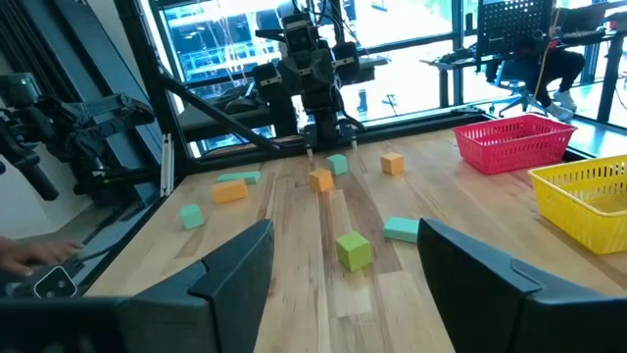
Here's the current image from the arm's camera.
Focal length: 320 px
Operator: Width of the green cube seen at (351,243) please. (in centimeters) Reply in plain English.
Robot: A gripper closing on the green cube seen at (351,243) needs an opening of about 4.0 cm.
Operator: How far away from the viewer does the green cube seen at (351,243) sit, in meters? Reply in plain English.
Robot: Looking through the camera, the green cube seen at (351,243) is about 0.365 m away.
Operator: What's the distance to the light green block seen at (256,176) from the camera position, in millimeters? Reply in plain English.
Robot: The light green block seen at (256,176) sits 667 mm from the camera.
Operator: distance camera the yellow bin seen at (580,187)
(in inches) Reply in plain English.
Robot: The camera is separated from the yellow bin seen at (580,187) by 15.5 in.
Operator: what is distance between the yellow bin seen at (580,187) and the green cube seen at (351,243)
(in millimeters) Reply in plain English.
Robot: The distance separating the yellow bin seen at (580,187) and the green cube seen at (351,243) is roughly 298 mm.
